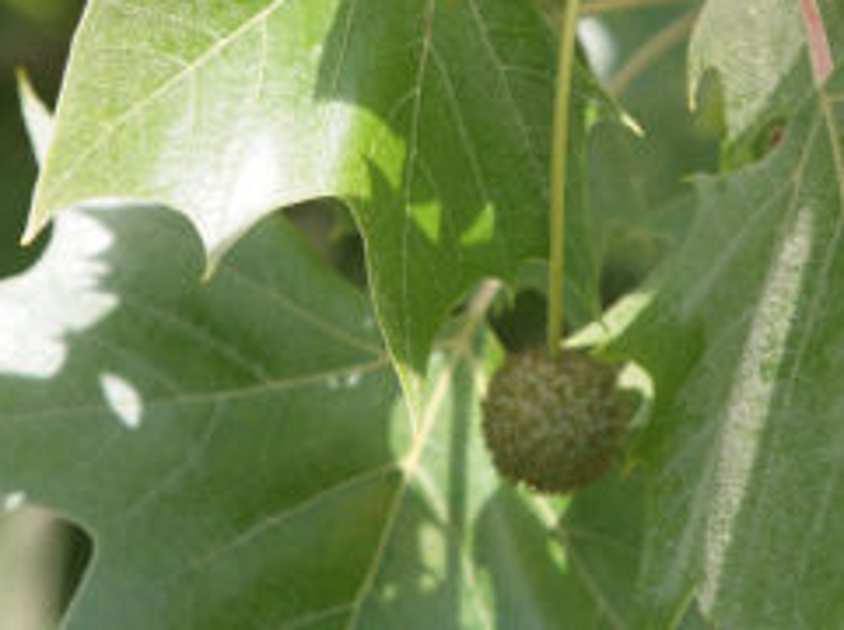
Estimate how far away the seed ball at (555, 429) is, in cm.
56.3
